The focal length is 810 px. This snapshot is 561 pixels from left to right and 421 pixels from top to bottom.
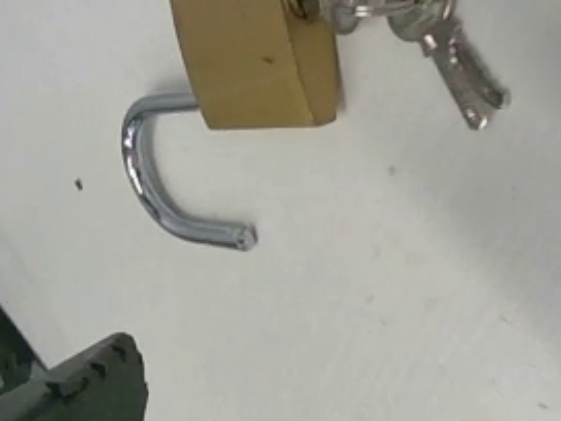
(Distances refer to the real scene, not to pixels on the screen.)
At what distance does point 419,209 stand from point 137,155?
13.1cm

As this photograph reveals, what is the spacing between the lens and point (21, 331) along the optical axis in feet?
1.508

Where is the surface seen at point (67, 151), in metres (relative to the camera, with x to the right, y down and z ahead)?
(-0.091, -0.025, 0.360)

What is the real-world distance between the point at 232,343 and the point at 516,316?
0.434 ft

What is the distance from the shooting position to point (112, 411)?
0.133 meters

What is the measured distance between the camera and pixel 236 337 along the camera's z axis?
0.306 meters

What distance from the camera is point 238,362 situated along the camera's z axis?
1.015 feet

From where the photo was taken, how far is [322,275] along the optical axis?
10.24 inches

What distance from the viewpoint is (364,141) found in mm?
231

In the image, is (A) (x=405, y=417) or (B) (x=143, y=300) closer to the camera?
(A) (x=405, y=417)

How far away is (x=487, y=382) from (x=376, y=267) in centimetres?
4.8

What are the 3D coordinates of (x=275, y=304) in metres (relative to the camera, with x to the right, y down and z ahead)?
(-0.001, 0.033, 0.283)

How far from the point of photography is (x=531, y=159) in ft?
0.629

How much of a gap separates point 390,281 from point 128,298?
6.14 inches

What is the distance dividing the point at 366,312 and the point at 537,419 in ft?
0.208

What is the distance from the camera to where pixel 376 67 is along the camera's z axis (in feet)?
0.724

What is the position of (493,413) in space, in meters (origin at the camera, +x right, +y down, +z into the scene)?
(0.061, 0.058, 0.222)

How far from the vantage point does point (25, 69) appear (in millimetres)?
367

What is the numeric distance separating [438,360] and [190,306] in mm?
122
